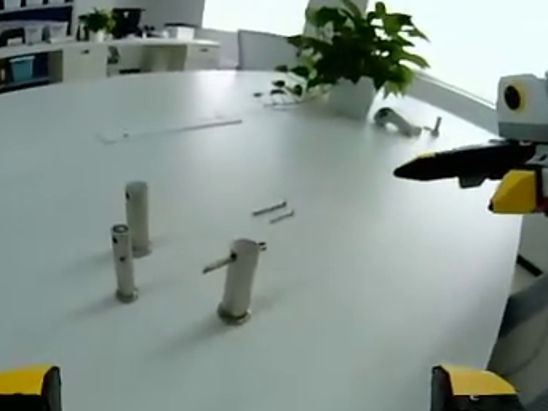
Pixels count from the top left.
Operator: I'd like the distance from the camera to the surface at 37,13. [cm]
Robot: 345 cm
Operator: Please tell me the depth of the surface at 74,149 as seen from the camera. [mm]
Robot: 447 mm
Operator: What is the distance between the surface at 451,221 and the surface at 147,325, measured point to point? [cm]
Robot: 45 cm
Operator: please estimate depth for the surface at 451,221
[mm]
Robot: 470 mm
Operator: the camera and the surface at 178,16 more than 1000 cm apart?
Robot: no
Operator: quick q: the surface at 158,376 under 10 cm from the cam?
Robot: no
